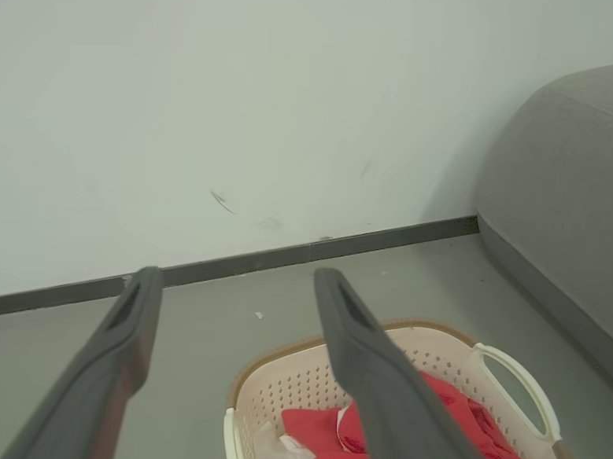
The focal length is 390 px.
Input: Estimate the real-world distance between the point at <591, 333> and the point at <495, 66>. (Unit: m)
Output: About 0.395 m.
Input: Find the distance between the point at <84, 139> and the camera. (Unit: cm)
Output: About 51.2 cm.
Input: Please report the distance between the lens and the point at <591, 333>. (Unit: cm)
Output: About 53.5 cm.
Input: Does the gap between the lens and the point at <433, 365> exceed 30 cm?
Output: Yep.
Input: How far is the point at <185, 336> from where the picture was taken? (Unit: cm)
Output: About 60.5 cm.
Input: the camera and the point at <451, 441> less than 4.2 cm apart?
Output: Nope.
